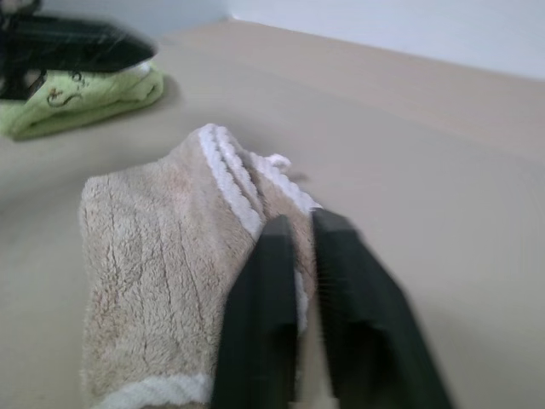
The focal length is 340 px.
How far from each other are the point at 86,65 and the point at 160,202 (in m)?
0.086

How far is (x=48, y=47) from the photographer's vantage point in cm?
17.2

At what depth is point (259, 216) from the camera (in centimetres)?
13.6

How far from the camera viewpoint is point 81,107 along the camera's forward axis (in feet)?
1.087

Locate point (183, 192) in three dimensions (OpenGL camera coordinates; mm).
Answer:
(-46, 6, -182)

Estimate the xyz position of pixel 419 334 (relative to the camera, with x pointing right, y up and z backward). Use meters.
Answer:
(0.028, -0.024, -0.062)

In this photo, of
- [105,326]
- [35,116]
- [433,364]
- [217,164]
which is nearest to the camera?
[433,364]

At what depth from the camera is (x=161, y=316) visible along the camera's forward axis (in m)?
0.115

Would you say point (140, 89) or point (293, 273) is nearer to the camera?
point (293, 273)

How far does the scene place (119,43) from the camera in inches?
7.03

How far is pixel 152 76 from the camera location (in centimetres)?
37.1

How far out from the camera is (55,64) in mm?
177

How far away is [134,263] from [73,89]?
274 millimetres

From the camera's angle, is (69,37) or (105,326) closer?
(105,326)

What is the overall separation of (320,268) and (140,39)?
0.569 feet

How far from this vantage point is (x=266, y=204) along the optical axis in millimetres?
143

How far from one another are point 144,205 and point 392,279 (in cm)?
13.6
